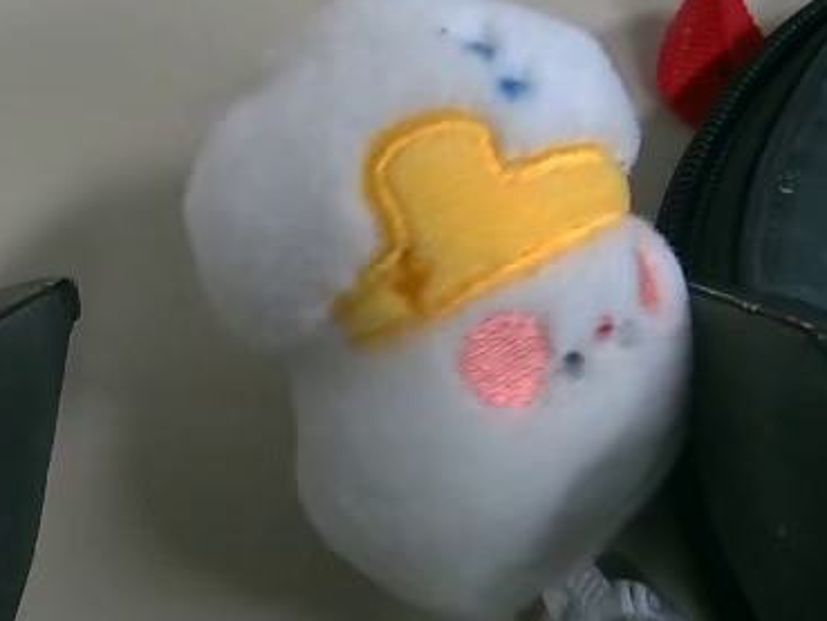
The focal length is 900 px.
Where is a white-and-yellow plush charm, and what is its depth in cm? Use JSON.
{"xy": [444, 297], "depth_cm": 8.1}
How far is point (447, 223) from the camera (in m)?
0.082
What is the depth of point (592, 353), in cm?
8.5
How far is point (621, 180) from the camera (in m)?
0.092
